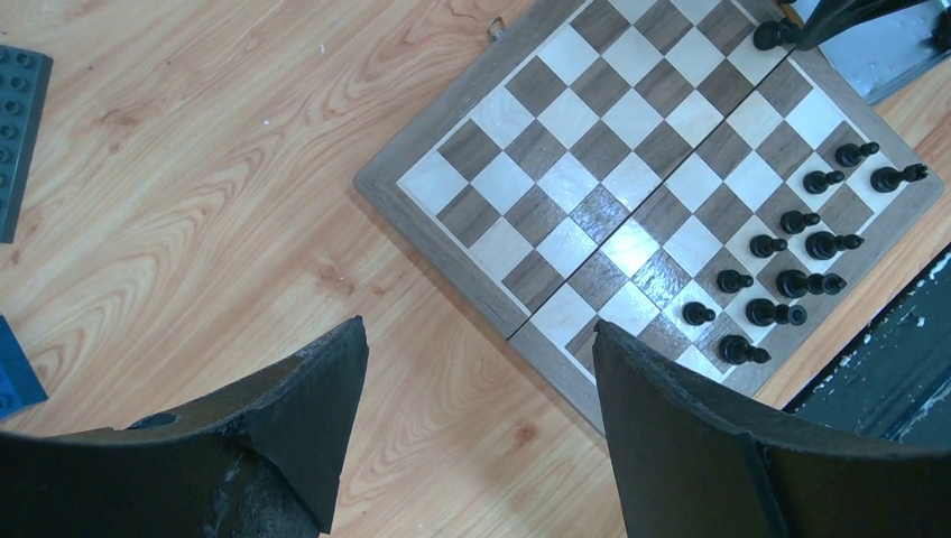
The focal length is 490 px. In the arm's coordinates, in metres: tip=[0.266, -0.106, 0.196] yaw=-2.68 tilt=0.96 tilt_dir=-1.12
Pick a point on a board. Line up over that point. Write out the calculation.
Board: pixel (619, 157)
Spot straight below the gripper: (476, 316)
Offset right in the image ~ 0.093 m
Offset up in the image ~ 0.106 m
Image right, in the arm's axes = (cos(yaw), sin(yaw)) = (cos(-2.68), sin(-2.68)) = (-0.895, -0.445)
Image up, in the arm's axes = (-sin(yaw), cos(yaw)) = (0.445, -0.895)
Move = offset right * image right + offset up * image up = 0.093 * (-0.895, -0.445) + 0.106 * (0.445, -0.895) = (-0.036, -0.136) m
Target = tip + move = (0.266, -0.106) + (-0.036, -0.136) = (0.230, -0.242) m
Length of the move = sqrt((-0.036)**2 + (-0.136)**2) = 0.141 m
Lined up before moving (within 0.02 m)? 0.141 >= 0.02, so no
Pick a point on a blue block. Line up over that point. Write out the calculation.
Blue block: pixel (28, 397)
Spot straight below the gripper: (476, 316)
Offset right in the image ~ -0.284 m
Offset up in the image ~ -0.054 m
Image right, in the arm's axes = (cos(yaw), sin(yaw)) = (cos(-2.68), sin(-2.68)) = (-0.895, -0.445)
Image up, in the arm's axes = (-sin(yaw), cos(yaw)) = (0.445, -0.895)
Move = offset right * image right + offset up * image up = -0.284 * (-0.895, -0.445) + (-0.054) * (0.445, -0.895) = (0.230, 0.175) m
Target = tip + move = (0.266, -0.106) + (0.230, 0.175) = (0.496, 0.069) m
Length of the move = sqrt(0.230**2 + 0.175**2) = 0.289 m
Lined up before moving (within 0.02 m)? 0.289 >= 0.02, so no
